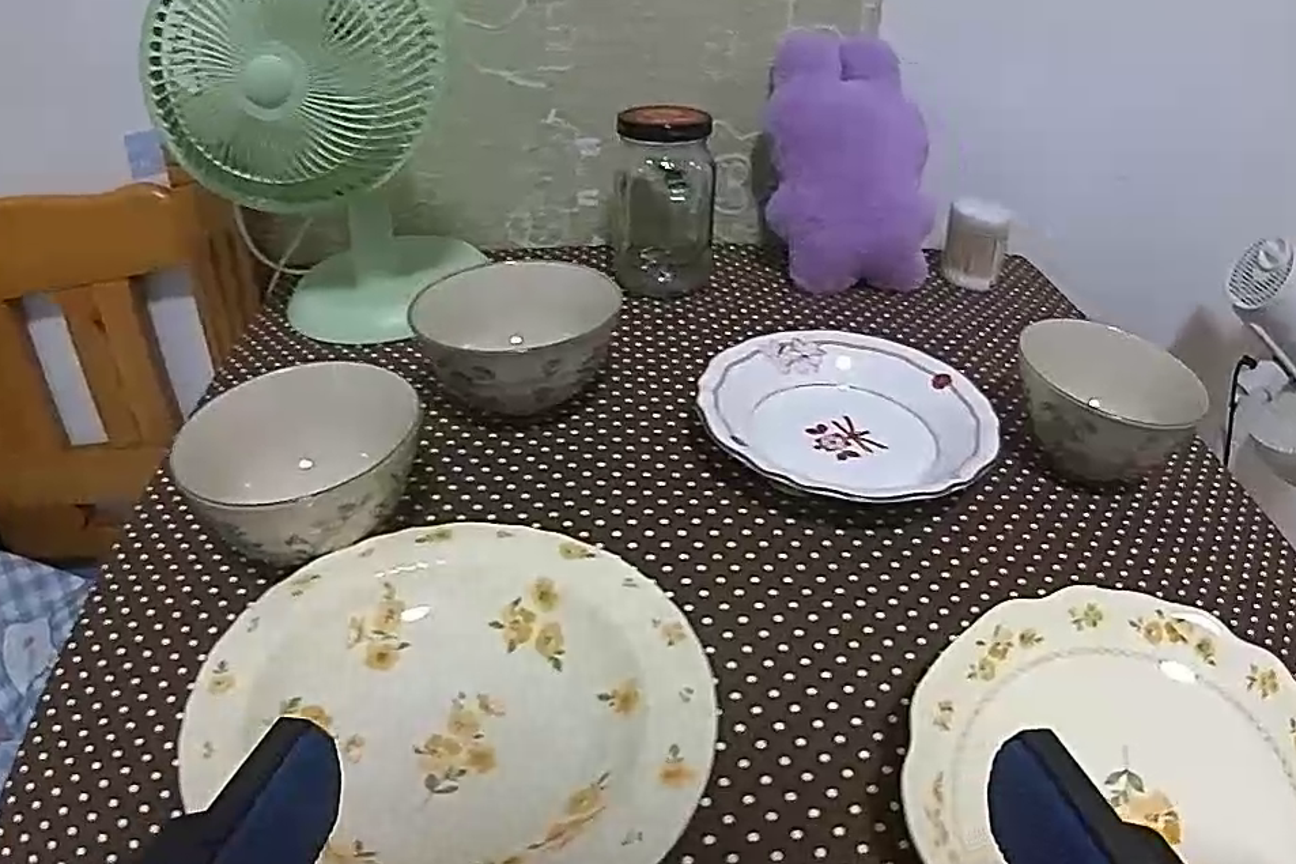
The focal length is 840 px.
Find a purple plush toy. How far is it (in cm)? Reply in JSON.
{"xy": [846, 140], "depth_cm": 60.2}
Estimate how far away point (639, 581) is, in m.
0.345
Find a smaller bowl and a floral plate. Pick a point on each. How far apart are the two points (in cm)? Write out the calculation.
Smaller bowl: at (295, 466), depth ≈ 40.3 cm
Floral plate: at (854, 417), depth ≈ 49.5 cm
Offset across the image ≈ 30.7 cm
Depth offset = 49.5 − 40.3 = 9.2 cm
Total distance = √(offset across the image² + depth offset²) = √(30.7² + 9.2²) = 32.0 cm
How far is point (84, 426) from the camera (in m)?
0.753
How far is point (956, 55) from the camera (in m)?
0.645
